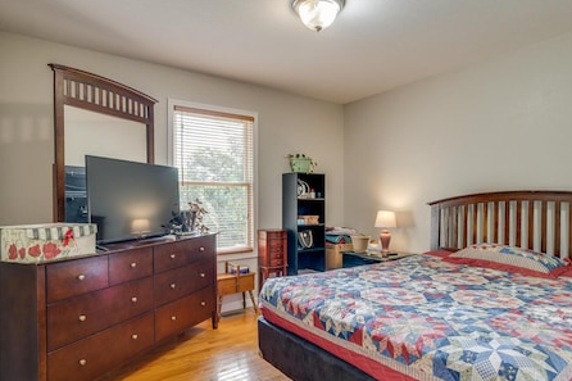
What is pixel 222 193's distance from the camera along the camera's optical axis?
4.12 meters

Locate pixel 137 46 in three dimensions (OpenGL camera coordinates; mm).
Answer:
(-1340, 1293, -3229)

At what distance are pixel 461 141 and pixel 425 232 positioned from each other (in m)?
1.09

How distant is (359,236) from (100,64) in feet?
11.5

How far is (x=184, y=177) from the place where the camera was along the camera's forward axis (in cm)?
381

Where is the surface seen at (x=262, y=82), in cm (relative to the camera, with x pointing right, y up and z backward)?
(-28, 128, -426)

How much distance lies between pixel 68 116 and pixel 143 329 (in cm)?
182

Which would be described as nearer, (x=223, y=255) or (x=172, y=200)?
(x=172, y=200)

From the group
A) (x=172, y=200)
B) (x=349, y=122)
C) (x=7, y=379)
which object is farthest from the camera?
(x=349, y=122)

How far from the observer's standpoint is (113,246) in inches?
105

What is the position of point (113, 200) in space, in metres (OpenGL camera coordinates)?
(-1.35, -0.08, -2.75)

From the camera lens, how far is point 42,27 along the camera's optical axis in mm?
2838

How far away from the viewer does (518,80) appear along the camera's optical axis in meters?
3.37

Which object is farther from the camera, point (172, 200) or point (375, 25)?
point (172, 200)

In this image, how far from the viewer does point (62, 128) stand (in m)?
2.85

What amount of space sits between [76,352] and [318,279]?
161 centimetres

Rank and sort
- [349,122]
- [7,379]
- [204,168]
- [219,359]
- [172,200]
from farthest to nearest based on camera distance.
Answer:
[349,122]
[204,168]
[172,200]
[219,359]
[7,379]

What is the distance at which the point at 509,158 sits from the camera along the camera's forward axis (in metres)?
3.43

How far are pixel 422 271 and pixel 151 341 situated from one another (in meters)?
2.24

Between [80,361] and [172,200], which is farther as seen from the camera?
[172,200]

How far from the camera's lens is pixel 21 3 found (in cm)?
250

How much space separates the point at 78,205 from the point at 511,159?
12.8 feet

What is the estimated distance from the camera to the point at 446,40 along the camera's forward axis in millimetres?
3146
